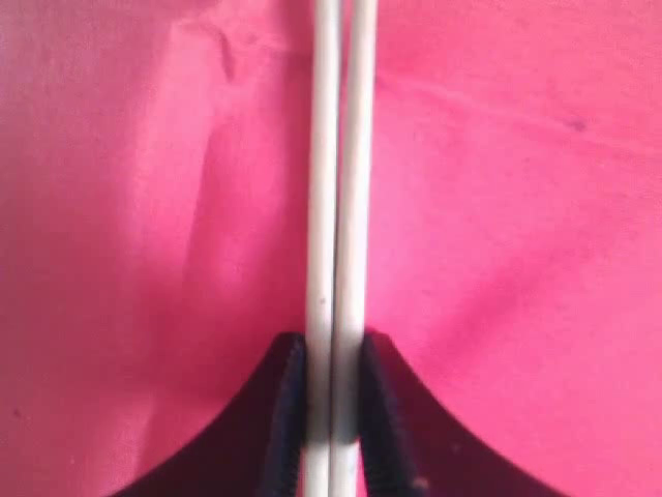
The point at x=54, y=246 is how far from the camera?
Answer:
0.112 m
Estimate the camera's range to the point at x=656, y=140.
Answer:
0.110 m
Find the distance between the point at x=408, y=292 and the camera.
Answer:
0.113 m
